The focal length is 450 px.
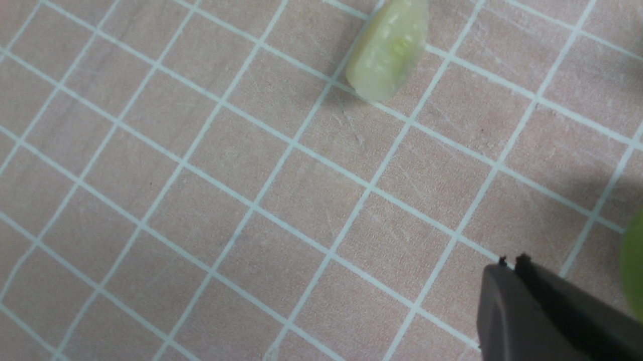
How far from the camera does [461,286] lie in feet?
0.712

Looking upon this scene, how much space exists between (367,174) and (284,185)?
45 millimetres

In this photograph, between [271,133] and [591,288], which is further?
[271,133]

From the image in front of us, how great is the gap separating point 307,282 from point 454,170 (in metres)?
0.093

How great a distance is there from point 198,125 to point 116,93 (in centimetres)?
5.7

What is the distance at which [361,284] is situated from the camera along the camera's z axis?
0.225 m

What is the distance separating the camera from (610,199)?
214mm

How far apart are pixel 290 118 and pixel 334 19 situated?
0.203 feet

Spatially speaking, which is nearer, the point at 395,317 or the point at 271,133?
the point at 395,317

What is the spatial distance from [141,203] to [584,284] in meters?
0.227

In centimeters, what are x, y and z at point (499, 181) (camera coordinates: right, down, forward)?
(8.3, -0.4, 22.4)

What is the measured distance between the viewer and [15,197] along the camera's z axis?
266 millimetres

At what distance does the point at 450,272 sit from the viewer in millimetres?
219

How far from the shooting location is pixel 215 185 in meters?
0.248

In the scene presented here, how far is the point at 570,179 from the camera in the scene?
0.219 meters

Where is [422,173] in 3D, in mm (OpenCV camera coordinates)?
(46, -8, 231)

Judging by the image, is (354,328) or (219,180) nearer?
(354,328)

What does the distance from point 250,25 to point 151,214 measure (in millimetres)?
121

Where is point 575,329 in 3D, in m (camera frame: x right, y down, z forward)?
(0.045, 0.026, 0.083)

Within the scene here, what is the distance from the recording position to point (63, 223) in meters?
0.258

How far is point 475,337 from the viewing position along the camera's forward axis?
0.212 m
